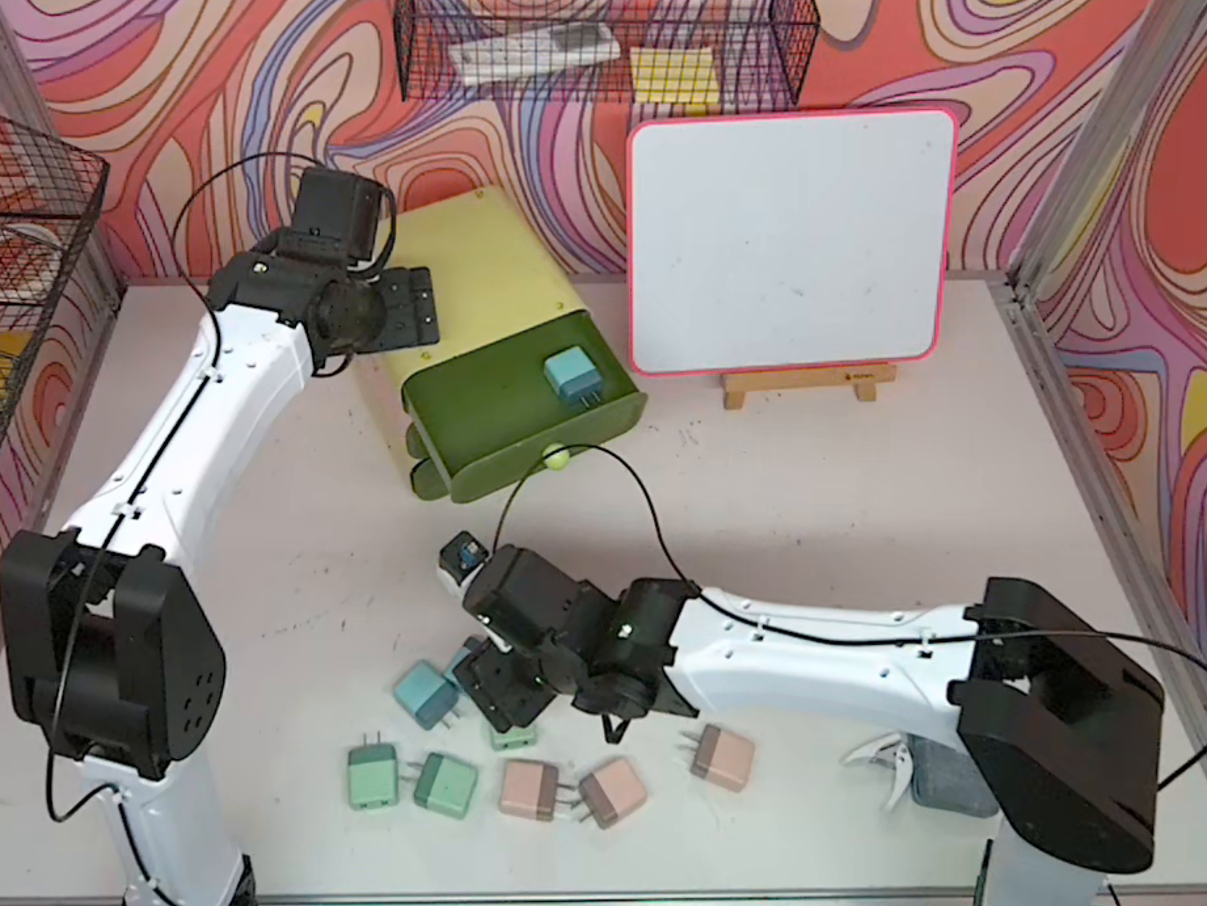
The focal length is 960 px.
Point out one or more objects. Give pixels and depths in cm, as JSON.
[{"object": "yellow block in back basket", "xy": [697, 89], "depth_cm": 84.4}, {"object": "grey box in back basket", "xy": [541, 51], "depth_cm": 90.8}, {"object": "wooden whiteboard stand", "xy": [866, 375], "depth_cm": 106.2}, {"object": "pink framed whiteboard", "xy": [759, 240], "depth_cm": 102.3}]
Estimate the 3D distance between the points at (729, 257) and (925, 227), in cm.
21.2
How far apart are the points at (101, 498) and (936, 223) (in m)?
0.871
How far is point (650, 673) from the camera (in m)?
0.587
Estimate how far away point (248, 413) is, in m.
0.559
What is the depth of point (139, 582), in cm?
46.7
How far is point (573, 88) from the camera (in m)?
1.072
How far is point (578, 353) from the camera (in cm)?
92.7
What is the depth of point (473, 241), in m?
0.959
